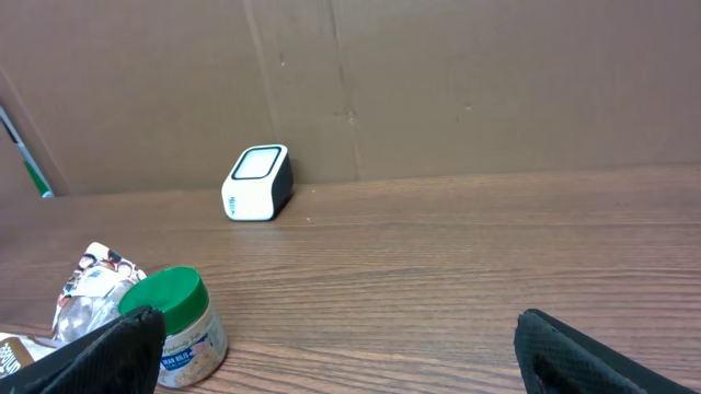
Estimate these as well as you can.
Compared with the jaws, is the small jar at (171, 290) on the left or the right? left
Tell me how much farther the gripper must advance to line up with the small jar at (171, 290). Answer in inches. 6.4 inches
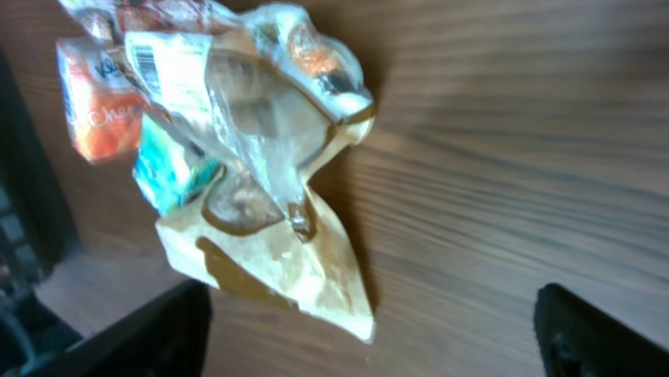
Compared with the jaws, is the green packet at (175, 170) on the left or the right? left
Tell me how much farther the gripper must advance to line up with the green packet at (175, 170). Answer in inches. 5.8 inches
